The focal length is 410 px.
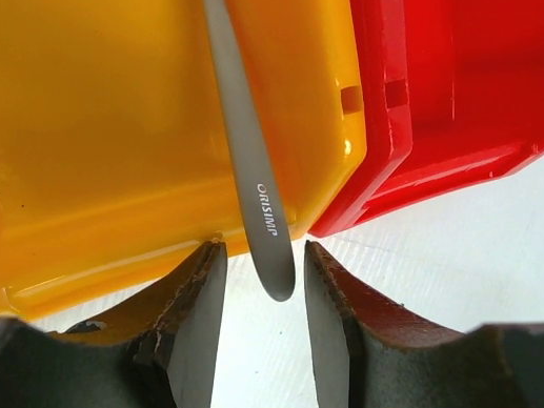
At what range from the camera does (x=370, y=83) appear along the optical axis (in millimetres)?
112

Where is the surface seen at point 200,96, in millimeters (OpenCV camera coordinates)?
(-29, -44, 167)

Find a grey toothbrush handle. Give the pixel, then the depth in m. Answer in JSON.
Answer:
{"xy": [239, 134], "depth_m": 0.125}

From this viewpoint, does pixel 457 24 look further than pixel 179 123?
Yes

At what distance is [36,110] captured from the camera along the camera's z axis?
14.5 cm

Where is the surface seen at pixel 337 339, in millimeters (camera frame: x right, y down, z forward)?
(12, 25, 77)

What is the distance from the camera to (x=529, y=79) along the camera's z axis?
0.185 m

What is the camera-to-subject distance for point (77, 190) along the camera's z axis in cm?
15.6

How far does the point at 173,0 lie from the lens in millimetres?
156

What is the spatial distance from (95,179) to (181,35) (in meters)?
0.065

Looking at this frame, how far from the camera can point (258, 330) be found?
209 millimetres

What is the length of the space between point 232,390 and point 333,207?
123 mm

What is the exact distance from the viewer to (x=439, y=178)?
180 mm

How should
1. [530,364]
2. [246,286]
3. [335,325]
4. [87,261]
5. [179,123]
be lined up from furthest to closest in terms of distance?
1. [246,286]
2. [179,123]
3. [87,261]
4. [335,325]
5. [530,364]

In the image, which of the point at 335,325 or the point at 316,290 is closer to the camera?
the point at 335,325

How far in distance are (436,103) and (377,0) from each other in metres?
0.124

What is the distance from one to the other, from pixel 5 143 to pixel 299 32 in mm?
108

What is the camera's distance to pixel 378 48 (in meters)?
0.109
